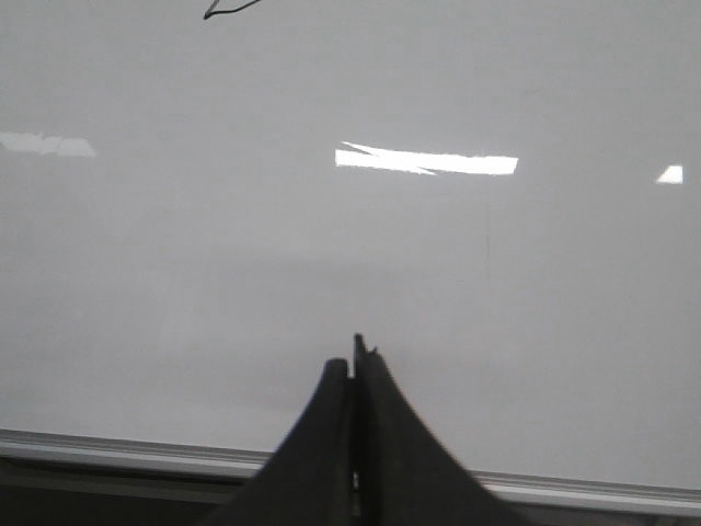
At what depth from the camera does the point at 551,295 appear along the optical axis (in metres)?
0.343

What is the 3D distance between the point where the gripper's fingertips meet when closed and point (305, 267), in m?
0.232

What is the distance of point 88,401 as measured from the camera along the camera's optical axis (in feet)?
1.187

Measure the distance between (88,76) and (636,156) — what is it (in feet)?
1.142

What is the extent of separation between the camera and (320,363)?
352mm

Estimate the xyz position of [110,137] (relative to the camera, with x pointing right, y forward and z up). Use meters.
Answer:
(-0.152, 0.349, 0.072)

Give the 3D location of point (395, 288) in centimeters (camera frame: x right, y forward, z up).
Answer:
(3.1, 34.4, -2.5)

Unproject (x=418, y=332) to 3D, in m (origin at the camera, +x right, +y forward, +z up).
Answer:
(0.046, 0.341, -0.052)

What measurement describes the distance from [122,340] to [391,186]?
0.203m

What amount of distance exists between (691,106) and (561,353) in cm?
17.1

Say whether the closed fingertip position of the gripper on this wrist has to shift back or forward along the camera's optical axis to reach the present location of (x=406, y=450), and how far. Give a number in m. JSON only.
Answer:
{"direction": "back", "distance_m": 0.039}

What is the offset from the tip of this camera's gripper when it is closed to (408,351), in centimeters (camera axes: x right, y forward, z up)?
(3.6, 22.5, -3.2)

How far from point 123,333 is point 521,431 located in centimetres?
26.8

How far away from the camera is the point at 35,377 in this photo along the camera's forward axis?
0.362 meters

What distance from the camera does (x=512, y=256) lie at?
0.342 meters

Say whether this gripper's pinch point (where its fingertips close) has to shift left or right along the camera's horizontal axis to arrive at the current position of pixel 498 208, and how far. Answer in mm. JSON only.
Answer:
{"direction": "right", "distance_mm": 93}

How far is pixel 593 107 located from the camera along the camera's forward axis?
33.5 centimetres

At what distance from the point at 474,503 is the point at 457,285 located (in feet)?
0.936

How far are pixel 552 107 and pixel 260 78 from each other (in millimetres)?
183

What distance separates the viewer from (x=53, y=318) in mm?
358

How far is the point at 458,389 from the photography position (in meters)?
0.349

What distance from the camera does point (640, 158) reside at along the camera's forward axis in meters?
0.334
